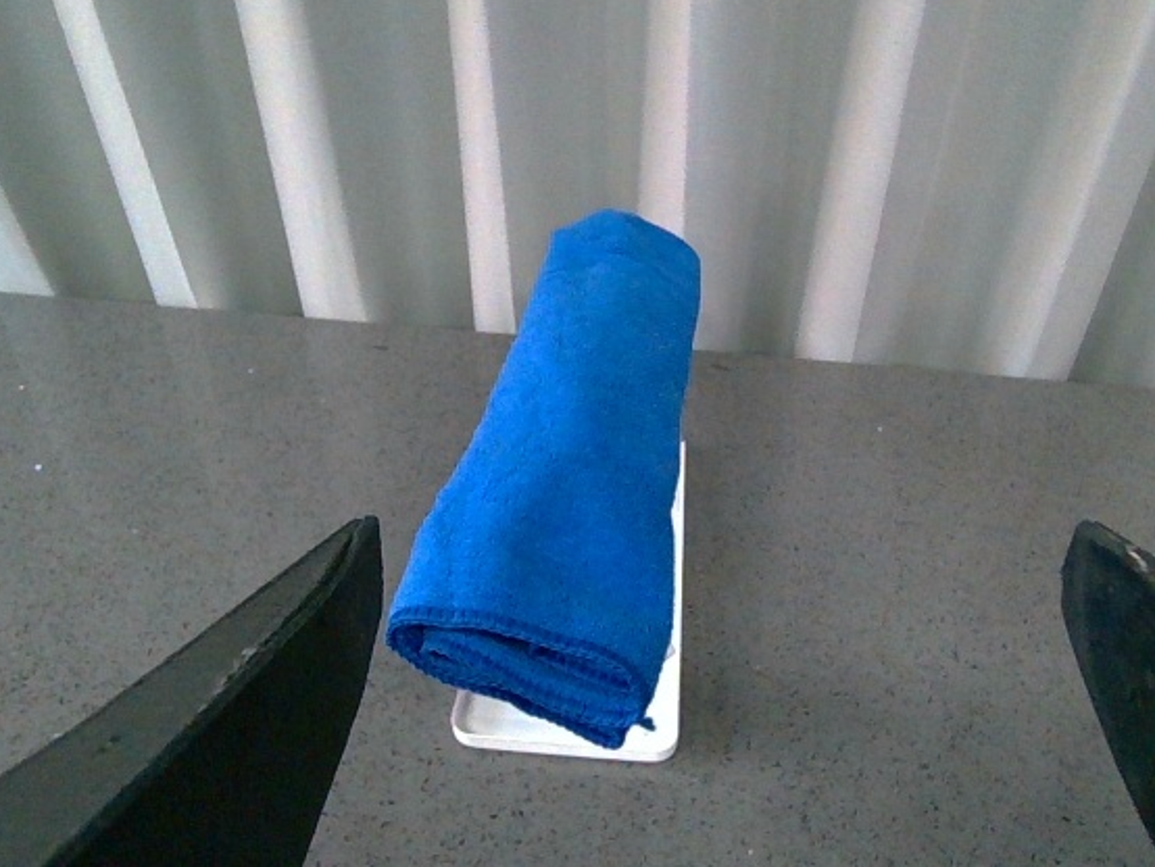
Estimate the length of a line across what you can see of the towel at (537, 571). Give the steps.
Physical size ≈ 25.8 cm
Endpoints: (529, 753), (553, 235)
Size in pixels = √((553 − 529)² + (753 − 235)²) = 519 px
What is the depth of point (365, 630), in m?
0.10
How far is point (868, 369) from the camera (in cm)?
70.3
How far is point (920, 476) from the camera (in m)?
0.58
